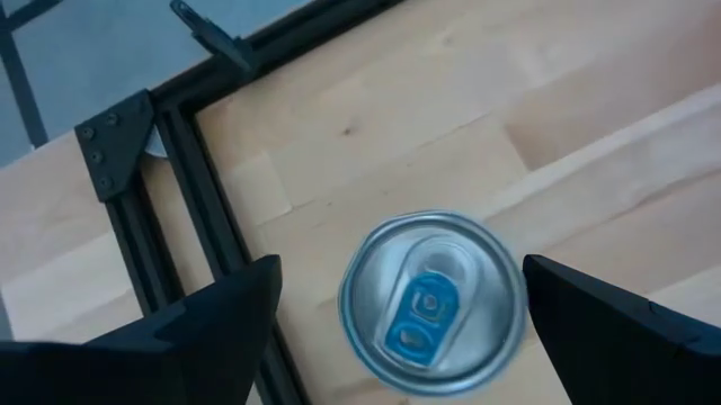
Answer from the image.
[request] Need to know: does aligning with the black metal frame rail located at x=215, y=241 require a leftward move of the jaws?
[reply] yes
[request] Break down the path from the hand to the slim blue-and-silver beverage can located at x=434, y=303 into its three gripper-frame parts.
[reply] 0.9 centimetres to the right / 0.3 centimetres down / 1.2 centimetres back
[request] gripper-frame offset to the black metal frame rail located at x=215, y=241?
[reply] 10.8 centimetres to the left / 4.8 centimetres down / 12.1 centimetres forward
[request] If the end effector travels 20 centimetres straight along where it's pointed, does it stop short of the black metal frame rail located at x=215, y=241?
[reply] no
